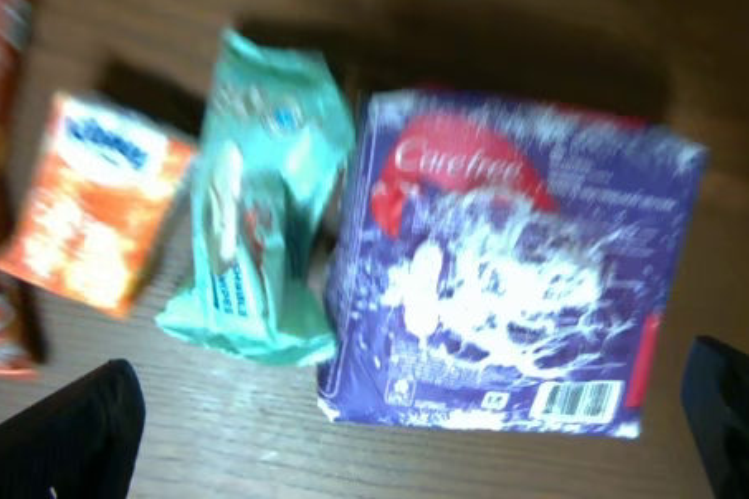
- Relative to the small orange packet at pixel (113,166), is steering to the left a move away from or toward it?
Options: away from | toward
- toward
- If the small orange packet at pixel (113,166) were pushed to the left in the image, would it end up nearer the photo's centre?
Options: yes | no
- no
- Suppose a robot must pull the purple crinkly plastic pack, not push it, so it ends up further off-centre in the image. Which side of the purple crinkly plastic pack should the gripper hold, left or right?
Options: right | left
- right
